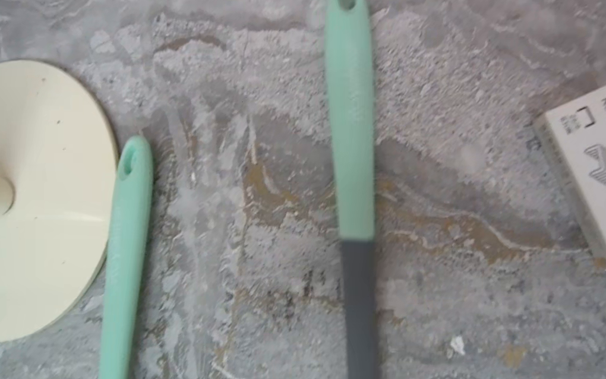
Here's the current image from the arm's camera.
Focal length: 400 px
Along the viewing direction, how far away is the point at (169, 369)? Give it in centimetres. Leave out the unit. 19.1
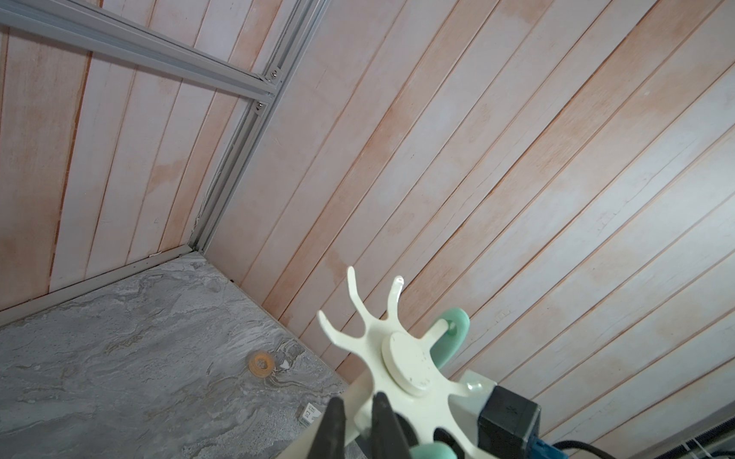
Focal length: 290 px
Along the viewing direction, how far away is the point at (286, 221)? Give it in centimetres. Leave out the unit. 64.1
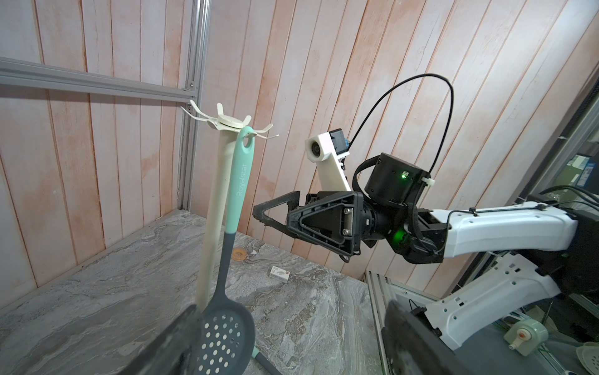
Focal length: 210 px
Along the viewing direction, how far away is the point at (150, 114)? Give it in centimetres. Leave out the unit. 56.6
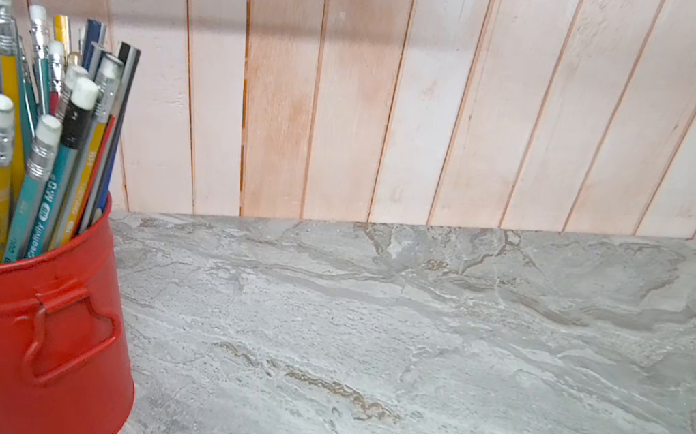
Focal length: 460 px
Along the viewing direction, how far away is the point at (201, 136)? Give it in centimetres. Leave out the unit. 43.2
